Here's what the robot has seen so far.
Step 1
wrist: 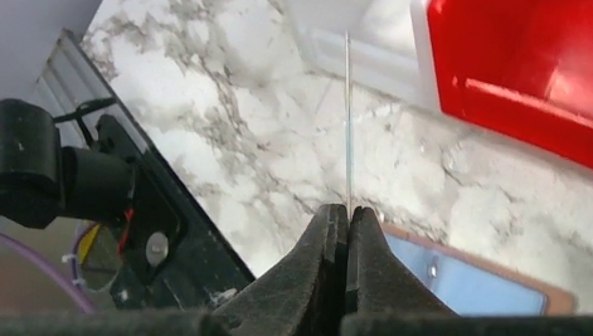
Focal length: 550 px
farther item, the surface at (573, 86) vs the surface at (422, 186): the surface at (422, 186)
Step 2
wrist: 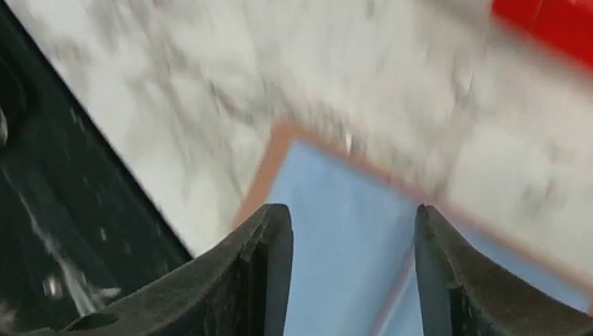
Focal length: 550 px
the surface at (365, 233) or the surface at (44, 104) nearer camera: the surface at (365, 233)
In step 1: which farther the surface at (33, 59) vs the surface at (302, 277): the surface at (33, 59)
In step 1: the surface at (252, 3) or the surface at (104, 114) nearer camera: the surface at (252, 3)
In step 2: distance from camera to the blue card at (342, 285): 0.238 m
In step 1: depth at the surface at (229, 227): 0.437 m
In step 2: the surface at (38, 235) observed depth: 0.331 m
